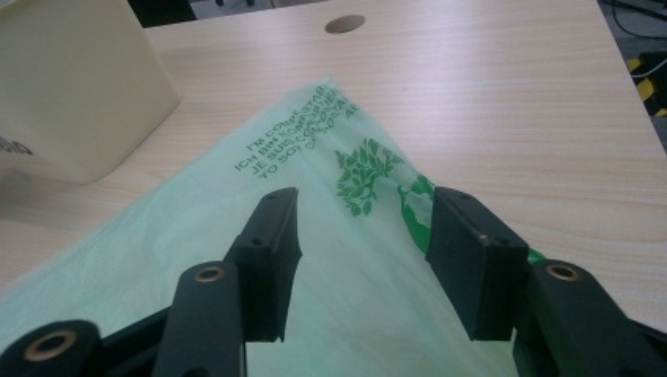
### How far would I have to move to get from the surface at (277, 51) to the surface at (373, 128) in a straight line? Give it in millimetres.
I'd say 210 millimetres.

### How far would I have to move to get from the surface at (453, 161) to the surface at (106, 198) in a straight line? Give it in millimetres.
I'd say 278 millimetres.

### How far would I have to move to get from the surface at (101, 239) to the surface at (494, 47) in a straight line? Give it in millimetres.
I'd say 357 millimetres.

### Where along the depth axis is the surface at (101, 239), counting from the camera? Give it in millimetres.
It's 250 millimetres away.

